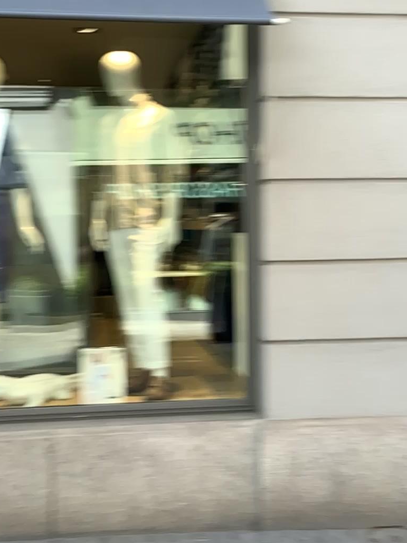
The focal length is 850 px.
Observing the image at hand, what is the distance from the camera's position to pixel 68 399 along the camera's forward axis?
4.38 meters

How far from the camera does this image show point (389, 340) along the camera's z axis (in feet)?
14.0

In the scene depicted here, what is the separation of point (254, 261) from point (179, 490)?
3.94 feet

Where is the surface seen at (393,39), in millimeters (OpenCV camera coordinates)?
(944, -1155, 4178)

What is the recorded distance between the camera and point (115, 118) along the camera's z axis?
465 centimetres

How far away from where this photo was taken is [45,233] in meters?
4.69

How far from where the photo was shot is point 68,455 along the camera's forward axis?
4151mm

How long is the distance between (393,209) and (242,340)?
101cm

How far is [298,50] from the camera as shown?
415cm

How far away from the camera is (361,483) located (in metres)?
4.26

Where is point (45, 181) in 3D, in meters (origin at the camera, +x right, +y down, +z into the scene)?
(-0.86, -0.49, 4.67)

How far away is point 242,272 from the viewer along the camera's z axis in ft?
14.1

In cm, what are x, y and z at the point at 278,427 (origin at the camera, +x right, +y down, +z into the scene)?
(38, 78, 424)

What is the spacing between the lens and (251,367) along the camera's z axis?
4308 mm
